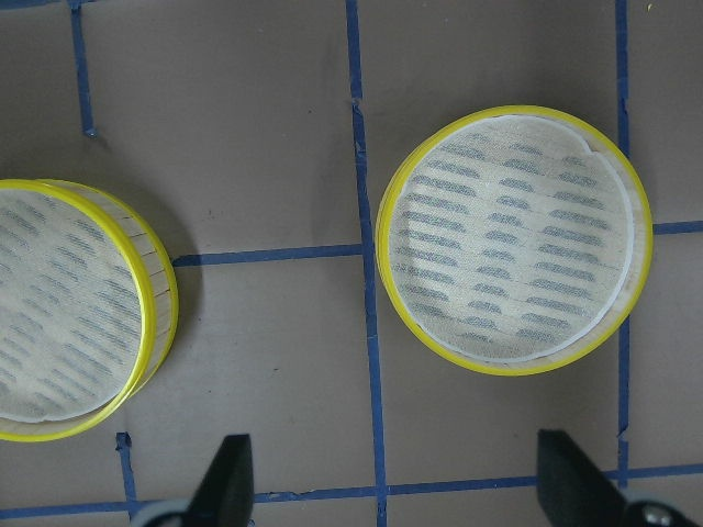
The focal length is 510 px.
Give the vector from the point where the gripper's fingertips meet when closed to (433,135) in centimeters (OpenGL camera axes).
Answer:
(5.3, 16.6, -27.2)

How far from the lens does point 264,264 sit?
47.4 cm

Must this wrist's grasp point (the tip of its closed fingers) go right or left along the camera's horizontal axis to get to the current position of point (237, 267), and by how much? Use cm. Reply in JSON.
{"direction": "left", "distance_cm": 12.3}

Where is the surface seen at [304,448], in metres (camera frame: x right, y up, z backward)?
(-0.052, -0.184, -0.495)

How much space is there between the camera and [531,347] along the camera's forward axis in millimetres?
463

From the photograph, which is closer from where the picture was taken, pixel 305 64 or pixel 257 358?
pixel 305 64

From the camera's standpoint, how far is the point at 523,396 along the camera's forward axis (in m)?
0.493

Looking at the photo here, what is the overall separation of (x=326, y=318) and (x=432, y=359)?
0.109 meters

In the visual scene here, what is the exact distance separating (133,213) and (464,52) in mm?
330

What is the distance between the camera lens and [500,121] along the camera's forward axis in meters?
0.431

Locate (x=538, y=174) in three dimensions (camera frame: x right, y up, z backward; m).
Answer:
(0.159, 0.076, -0.446)

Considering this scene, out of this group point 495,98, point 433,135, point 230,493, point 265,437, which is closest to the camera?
point 230,493

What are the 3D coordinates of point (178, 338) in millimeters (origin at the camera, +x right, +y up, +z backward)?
(-170, -75, -482)

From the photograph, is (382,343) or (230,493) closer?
(230,493)

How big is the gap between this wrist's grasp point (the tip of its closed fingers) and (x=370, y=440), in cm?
35.5

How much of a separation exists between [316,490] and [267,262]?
0.230 m

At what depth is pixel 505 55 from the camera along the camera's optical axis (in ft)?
1.492

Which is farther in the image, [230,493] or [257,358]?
[257,358]

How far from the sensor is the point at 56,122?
45.8 centimetres

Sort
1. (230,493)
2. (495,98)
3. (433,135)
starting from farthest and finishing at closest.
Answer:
(495,98) → (433,135) → (230,493)

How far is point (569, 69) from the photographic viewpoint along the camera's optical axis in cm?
45.6

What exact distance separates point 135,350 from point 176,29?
0.288 meters

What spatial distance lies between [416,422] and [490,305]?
0.136m

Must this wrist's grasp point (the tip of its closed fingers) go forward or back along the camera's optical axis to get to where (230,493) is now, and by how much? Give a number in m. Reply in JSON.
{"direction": "back", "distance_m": 0.041}

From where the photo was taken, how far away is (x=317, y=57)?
1.485ft

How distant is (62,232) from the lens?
0.436 metres

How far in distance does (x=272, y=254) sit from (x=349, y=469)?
22.4 cm
